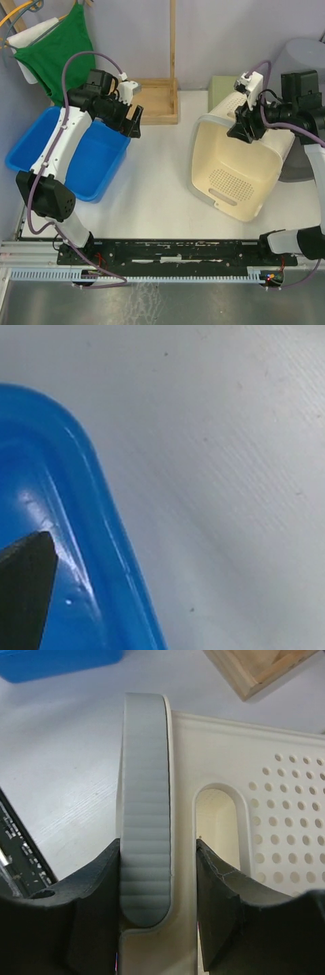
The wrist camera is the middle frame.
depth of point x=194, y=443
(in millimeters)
Its depth is about 365 millimeters.
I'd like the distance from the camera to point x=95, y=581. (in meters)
It's about 0.378 meters away.
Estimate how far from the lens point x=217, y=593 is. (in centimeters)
The depth is 39.6 centimeters.
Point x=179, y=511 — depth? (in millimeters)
Depth: 376 millimeters.
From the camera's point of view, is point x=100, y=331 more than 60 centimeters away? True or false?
False.
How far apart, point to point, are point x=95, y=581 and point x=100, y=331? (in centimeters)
I get 16.9 centimeters.
